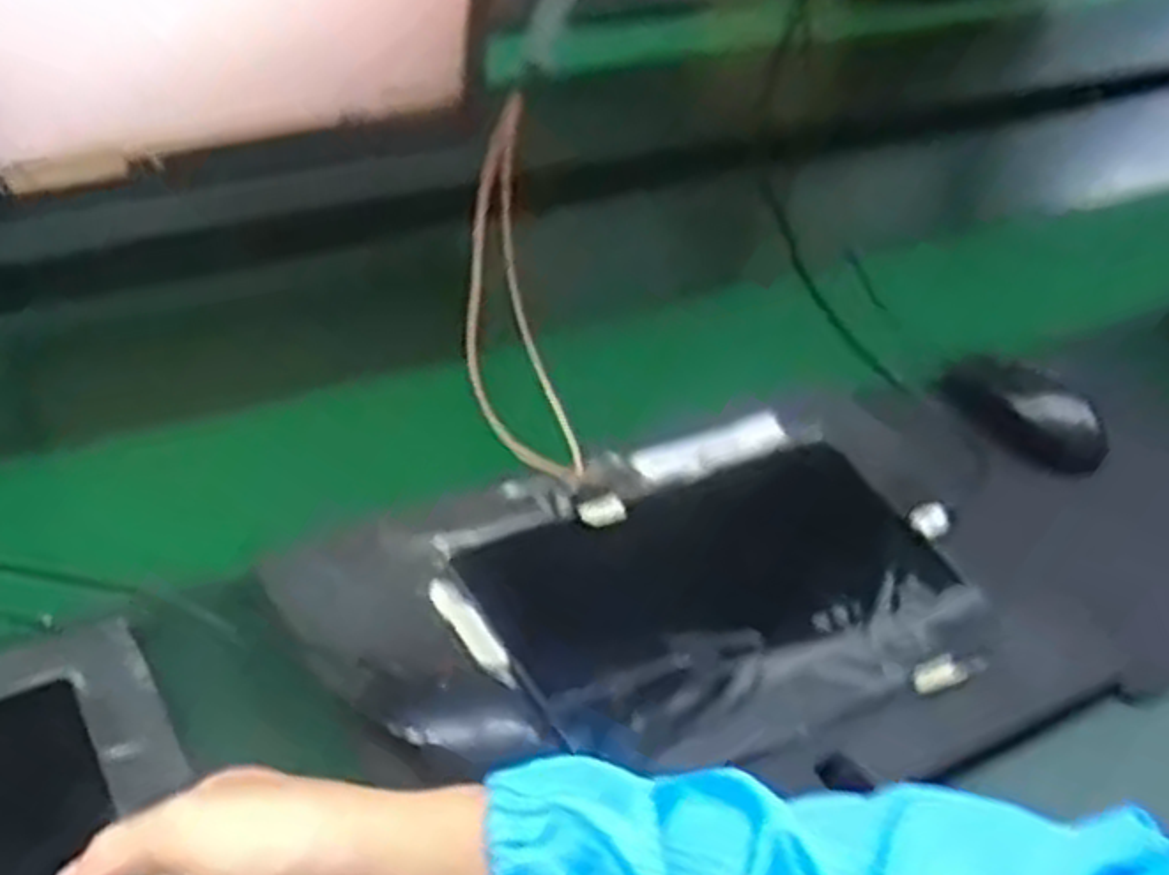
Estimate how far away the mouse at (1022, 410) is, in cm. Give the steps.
Edges: (949, 367), (1101, 465)
Real size ≈ 11.7 cm
Size in pixels = √((1101 - 949)² + (465 - 367)²) = 181 px
Focal length ≈ 1300 px
Distance from the camera = focal length × real size / size in pixels = 1300 × 11.7 / 181 = 84.0 cm
